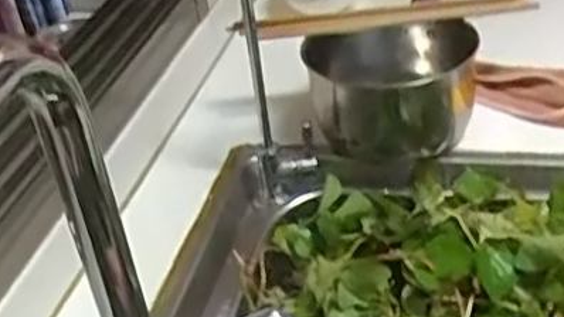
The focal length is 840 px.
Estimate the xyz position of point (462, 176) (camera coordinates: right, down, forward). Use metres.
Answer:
(0.163, 0.016, 0.746)

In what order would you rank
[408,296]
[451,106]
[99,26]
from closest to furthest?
1. [408,296]
2. [451,106]
3. [99,26]

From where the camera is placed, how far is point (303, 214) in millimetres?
760

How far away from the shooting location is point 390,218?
680 millimetres

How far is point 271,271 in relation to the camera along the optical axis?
726mm

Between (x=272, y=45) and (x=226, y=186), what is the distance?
141 mm

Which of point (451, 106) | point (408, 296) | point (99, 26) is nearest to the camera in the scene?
point (408, 296)

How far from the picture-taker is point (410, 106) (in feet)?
2.460

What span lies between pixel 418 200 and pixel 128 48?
307 millimetres

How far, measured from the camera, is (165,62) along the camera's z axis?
33.38 inches

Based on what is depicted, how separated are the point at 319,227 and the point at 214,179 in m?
0.108

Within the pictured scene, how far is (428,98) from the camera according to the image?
73.5 centimetres

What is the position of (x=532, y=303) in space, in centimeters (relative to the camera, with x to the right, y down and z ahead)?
(17.4, 10.1, 57.3)

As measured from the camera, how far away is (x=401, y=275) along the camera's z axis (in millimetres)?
619

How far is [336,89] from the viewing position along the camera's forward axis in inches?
29.47

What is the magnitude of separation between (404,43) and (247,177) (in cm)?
21.5

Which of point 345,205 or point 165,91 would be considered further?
point 165,91

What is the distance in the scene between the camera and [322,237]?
29.81 inches

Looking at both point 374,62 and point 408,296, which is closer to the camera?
point 408,296

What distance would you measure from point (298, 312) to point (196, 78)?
1.152ft

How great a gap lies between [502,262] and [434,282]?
5.1 centimetres

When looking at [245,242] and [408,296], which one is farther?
[245,242]

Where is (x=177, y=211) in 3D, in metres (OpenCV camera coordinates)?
(-0.095, 0.049, 0.769)
